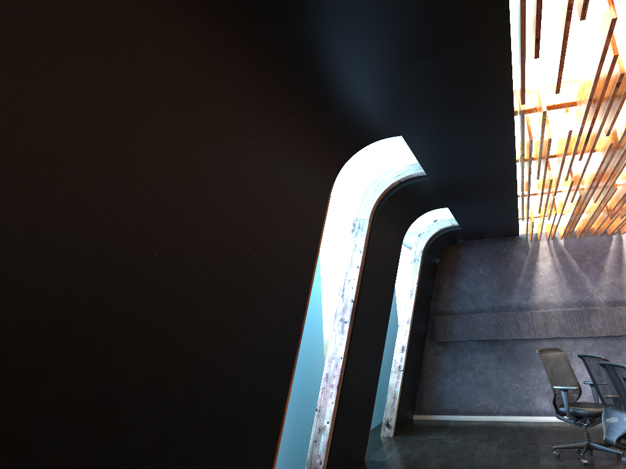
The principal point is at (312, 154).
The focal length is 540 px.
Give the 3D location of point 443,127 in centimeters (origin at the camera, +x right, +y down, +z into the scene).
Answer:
(104, -21, 426)

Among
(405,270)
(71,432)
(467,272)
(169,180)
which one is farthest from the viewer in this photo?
(405,270)

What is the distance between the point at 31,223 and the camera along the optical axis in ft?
6.11

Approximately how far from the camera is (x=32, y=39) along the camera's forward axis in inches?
70.4

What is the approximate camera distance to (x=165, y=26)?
2324 millimetres

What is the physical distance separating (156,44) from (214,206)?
0.97 m

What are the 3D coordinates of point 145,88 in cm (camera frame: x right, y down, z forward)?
(-72, -28, 231)

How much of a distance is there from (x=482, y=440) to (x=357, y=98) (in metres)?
6.23

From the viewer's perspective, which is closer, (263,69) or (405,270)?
(263,69)

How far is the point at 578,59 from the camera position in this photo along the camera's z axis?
4.37 meters

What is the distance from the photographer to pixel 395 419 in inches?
321

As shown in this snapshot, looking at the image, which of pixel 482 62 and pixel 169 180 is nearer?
pixel 169 180

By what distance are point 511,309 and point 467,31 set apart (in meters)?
7.87

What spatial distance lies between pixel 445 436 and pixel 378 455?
60.4 inches

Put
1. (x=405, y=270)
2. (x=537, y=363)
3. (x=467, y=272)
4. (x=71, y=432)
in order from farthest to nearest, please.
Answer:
1. (x=405, y=270)
2. (x=467, y=272)
3. (x=537, y=363)
4. (x=71, y=432)

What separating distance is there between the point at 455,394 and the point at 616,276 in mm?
3417

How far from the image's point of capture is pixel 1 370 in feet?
5.96

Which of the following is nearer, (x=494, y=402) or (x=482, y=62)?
(x=482, y=62)

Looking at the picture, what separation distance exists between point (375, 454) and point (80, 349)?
6027mm

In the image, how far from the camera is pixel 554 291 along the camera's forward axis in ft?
30.6

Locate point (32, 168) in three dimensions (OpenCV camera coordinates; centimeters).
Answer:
(-96, 5, 184)

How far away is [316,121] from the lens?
3733 millimetres

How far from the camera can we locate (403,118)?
404 cm
